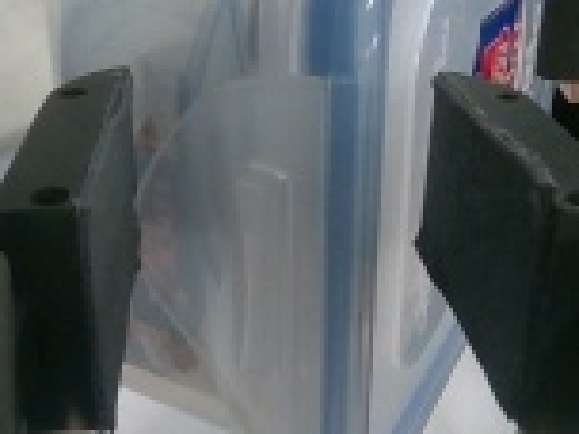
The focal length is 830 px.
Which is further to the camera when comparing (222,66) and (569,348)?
(222,66)

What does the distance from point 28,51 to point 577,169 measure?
345 millimetres

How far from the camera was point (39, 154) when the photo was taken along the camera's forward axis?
3.47 inches

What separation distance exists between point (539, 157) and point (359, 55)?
0.99 inches

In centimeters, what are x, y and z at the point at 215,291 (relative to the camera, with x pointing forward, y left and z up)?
(12.9, 1.2, -1.1)

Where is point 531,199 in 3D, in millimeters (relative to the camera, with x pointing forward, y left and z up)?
(84, -24, 2)

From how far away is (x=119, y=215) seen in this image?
0.098m

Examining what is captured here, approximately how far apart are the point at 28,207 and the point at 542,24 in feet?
0.414

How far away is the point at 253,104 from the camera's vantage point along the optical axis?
0.355 feet

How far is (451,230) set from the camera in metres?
0.104

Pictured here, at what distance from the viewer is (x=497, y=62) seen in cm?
15.9

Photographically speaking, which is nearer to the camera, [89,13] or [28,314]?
[28,314]

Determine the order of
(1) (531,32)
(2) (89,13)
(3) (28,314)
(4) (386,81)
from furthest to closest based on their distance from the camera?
1. (1) (531,32)
2. (2) (89,13)
3. (4) (386,81)
4. (3) (28,314)

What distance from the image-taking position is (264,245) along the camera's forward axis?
0.381 ft

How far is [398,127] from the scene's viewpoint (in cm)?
11.2

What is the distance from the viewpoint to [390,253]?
0.386ft

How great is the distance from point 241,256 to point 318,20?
38 mm

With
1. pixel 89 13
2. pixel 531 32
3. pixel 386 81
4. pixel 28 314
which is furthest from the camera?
pixel 531 32

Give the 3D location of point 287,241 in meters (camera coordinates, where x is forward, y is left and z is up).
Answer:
(0.112, 0.000, -0.003)

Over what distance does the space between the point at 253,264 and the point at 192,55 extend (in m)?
0.031

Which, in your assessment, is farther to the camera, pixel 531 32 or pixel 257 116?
pixel 531 32

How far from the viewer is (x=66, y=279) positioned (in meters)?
0.080
